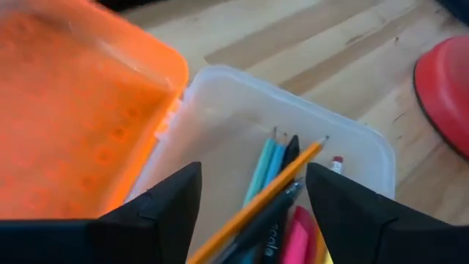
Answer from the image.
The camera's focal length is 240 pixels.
**In the picture, does the path from the teal pencil located at (x=261, y=165) to the pink marker located at (x=297, y=238) go down or up?
A) up
B) down**
B

**Gripper needs clearance from the pink marker located at (x=297, y=238). Right or left?
A) right
B) left**
B

**are my fingertips right of the orange pencil located at (x=282, y=180)?
A) Yes
B) No**
B

**Direction in the image for moving the orange pencil located at (x=282, y=180) to the pink marker located at (x=297, y=238)? Choose up or down.
A) up
B) down**
B

